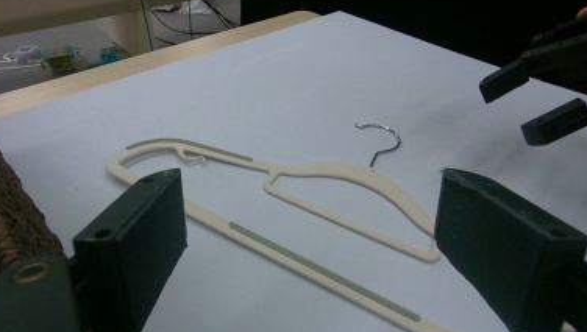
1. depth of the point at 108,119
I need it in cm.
It's 35.5 centimetres away.
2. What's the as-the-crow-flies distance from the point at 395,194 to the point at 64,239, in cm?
The distance is about 26.7 centimetres.
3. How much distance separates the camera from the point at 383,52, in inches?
That's 20.8 inches.
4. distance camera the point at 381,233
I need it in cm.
Its depth is about 27.0 centimetres.
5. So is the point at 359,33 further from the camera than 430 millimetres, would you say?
yes
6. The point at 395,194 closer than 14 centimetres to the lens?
no
